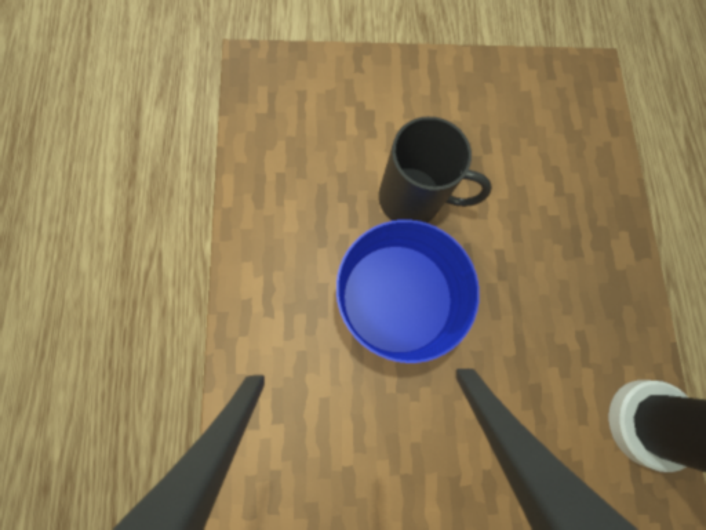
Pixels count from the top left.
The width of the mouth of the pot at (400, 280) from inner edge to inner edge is 0.14 m.
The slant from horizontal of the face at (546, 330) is 0 deg.
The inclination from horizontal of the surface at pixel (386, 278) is 0 deg.
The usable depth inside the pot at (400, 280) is 0.06 m.
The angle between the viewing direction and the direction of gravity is 14 deg.
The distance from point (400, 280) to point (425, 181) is 0.13 m.
